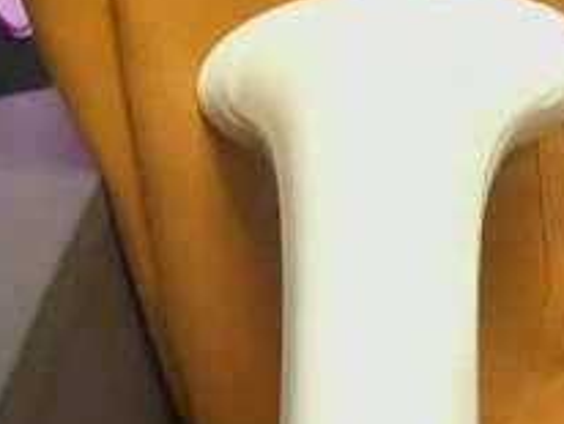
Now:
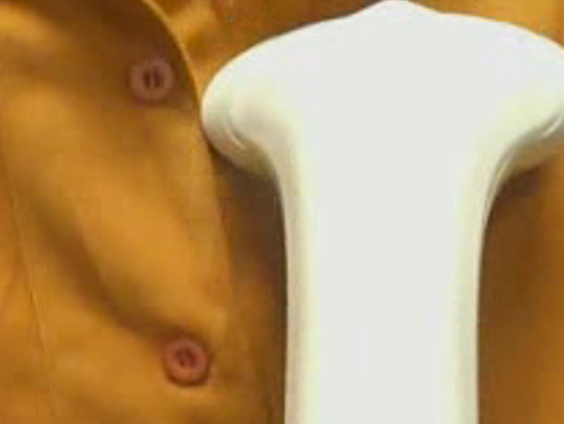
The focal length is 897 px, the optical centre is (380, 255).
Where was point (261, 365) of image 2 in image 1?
out of view
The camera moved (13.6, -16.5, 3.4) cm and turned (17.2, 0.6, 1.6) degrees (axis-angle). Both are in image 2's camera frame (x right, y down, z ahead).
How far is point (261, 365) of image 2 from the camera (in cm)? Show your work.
Match in image 1: out of view, so can't triangulate
Estimated depth ≈ 27.5 cm
